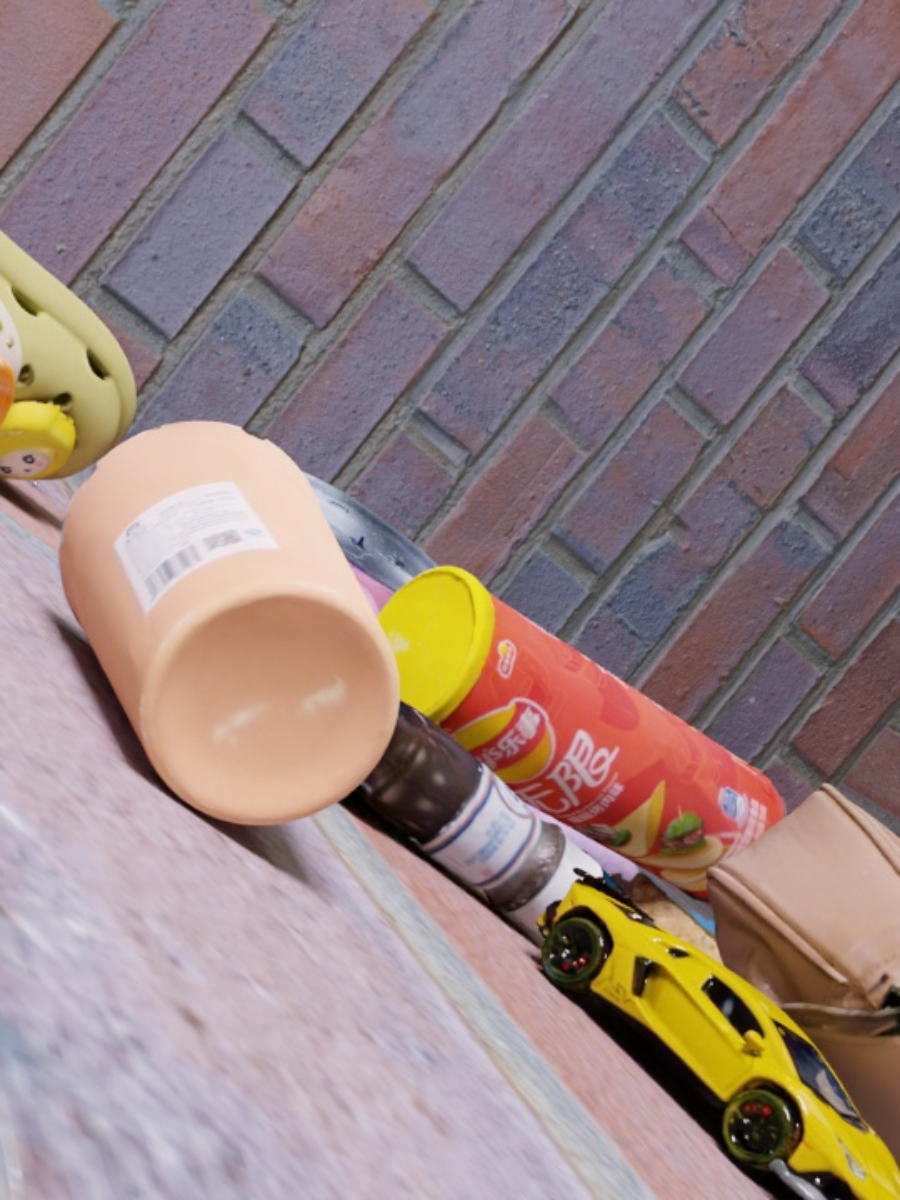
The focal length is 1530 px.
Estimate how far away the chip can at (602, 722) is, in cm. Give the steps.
Opposite edges: (382, 606), (742, 849)
Real size parallel to the image plane: about 18.9 cm
Size in pixels = sqrt((742 - 382)^2 + (849 - 606)^2) = 434 px
Distance from the camera = focal length * real size / size in pixels = 1530 * 18.9 / 434 = 66.6 cm
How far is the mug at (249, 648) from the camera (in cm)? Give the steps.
Opposite edges: (130, 437), (318, 811)
Real size parallel to the image plane: about 10.7 cm
Size in pixels = sqrt((318 - 130)^2 + (811 - 437)^2) = 419 px
Distance from the camera = focal length * real size / size in pixels = 1530 * 10.7 / 419 = 39.1 cm
